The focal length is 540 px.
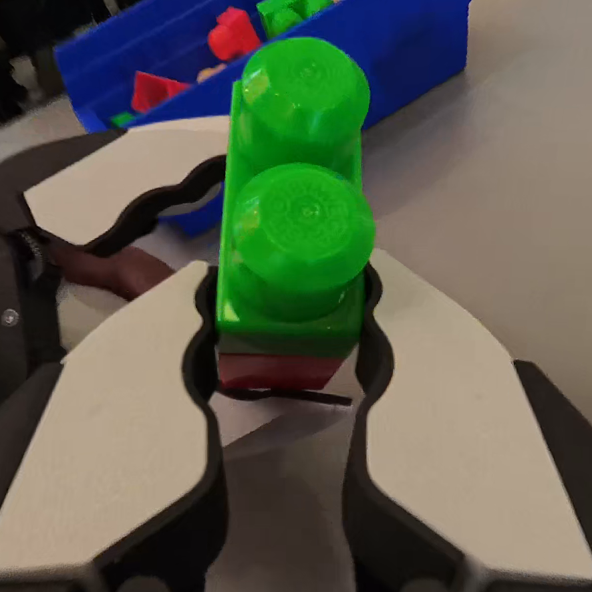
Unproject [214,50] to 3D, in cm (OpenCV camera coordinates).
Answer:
(-7.7, -22.6, 50.1)

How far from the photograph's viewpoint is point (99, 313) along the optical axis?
19.4 centimetres

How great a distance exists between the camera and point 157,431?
0.257 feet

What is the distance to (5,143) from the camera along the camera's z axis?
633 millimetres

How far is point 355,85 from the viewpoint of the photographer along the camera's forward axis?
0.359 ft

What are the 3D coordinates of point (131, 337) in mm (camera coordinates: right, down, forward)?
(-30, 8, 97)

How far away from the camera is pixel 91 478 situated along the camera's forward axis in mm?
71

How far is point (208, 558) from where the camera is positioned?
0.247 feet

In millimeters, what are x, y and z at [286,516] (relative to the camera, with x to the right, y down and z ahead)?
(-4, 100, 241)

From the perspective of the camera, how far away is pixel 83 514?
0.067 m

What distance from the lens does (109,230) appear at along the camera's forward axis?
172 millimetres

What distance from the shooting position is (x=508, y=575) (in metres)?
0.061
